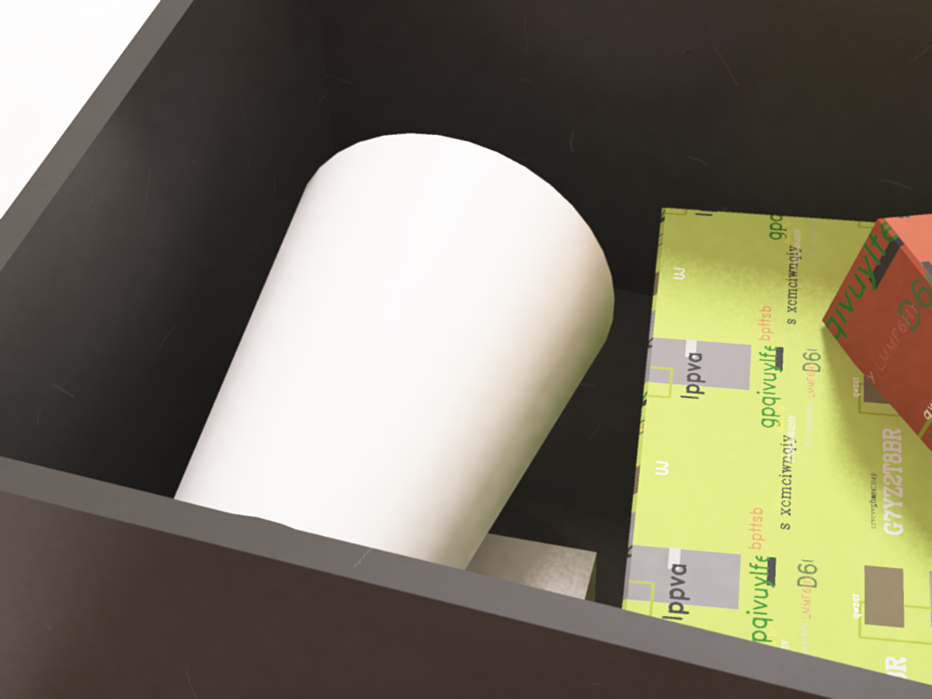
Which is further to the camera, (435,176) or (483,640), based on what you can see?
(435,176)

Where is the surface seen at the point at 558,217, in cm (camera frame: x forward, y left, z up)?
(42.2, -1.9, 2.7)

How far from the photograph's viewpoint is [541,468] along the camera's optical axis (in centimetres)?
48.3

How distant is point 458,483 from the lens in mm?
385

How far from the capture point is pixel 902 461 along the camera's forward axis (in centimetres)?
38.7

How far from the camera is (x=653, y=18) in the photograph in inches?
18.23

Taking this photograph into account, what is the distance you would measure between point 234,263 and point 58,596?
0.476 feet

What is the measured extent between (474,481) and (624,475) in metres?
0.098

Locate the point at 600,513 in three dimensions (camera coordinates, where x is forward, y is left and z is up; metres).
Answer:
(0.473, -0.031, -0.038)

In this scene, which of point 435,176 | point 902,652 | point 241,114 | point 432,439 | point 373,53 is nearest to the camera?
point 902,652

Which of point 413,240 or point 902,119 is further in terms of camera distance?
point 902,119

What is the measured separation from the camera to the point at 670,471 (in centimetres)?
38.7

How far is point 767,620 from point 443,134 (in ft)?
0.614

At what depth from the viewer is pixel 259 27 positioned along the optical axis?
0.457 meters

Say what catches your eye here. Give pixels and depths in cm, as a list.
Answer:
- cup (406, 350): 38.9 cm

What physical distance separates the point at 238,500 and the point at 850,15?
0.584 ft

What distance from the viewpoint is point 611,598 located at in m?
0.455

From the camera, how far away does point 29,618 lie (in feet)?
1.152
